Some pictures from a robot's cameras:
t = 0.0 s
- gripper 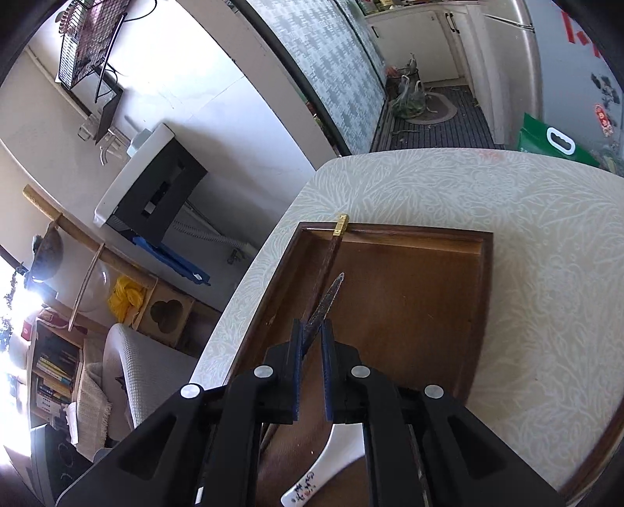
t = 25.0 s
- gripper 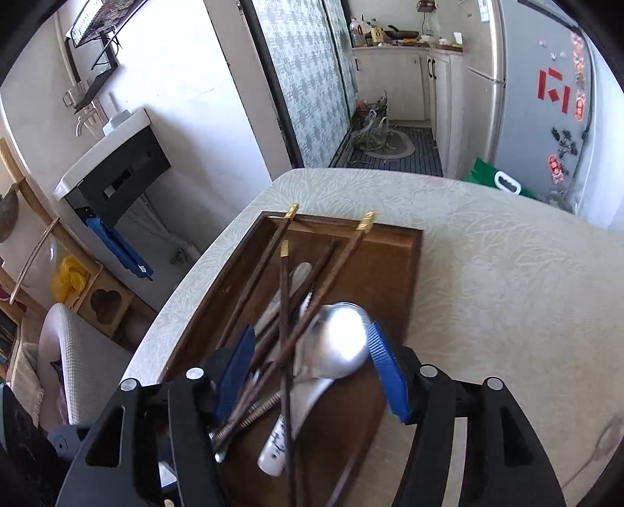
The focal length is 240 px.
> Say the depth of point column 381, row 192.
11.6 inches
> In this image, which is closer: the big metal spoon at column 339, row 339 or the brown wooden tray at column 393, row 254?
The big metal spoon
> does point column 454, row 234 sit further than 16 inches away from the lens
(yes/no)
No
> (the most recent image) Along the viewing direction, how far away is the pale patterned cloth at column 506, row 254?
7.7 inches
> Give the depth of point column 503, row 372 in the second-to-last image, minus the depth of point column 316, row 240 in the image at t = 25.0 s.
-5.5 inches
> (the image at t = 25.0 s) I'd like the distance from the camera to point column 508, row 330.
5.9 inches
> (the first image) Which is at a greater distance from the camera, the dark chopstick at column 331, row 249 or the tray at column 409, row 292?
The dark chopstick
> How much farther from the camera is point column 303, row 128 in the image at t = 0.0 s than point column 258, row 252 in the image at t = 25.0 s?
12.1 inches
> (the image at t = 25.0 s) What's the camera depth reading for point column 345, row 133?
56.7 inches
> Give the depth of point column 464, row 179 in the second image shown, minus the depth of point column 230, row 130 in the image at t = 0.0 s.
15.8 inches
